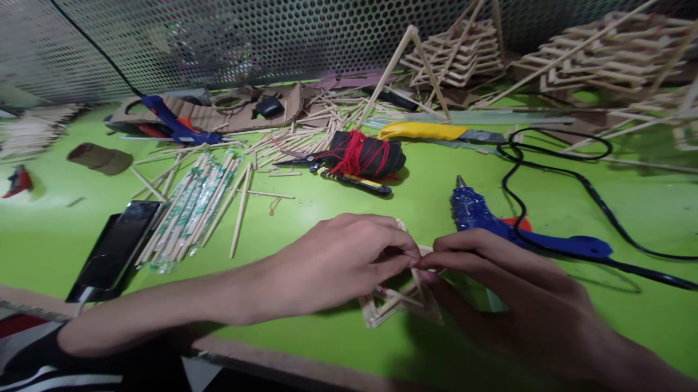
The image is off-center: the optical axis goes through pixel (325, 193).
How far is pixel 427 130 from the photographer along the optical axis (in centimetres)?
24.8

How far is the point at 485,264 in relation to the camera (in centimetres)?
11.0

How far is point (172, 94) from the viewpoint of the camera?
38.2 cm

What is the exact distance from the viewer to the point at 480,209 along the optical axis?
7.31 inches

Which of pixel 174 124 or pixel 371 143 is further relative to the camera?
pixel 174 124

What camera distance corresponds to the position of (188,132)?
0.33 meters

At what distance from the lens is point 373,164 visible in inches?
8.12

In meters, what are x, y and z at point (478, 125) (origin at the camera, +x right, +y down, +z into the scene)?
(0.223, -0.132, 0.248)

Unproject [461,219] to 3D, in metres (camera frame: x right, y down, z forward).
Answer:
(0.153, 0.038, 0.191)

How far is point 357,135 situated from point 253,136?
24.0 centimetres

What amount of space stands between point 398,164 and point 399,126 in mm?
99

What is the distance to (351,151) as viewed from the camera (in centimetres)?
19.4

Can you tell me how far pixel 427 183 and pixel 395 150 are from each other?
0.276 feet

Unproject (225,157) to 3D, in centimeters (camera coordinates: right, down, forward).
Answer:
(-18.9, -9.3, 32.2)

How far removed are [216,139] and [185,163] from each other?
0.09 meters

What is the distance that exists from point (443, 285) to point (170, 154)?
518 mm

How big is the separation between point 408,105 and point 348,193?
22.9 centimetres

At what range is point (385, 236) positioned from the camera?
0.354 ft

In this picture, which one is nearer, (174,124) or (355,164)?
(355,164)

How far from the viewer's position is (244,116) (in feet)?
1.19
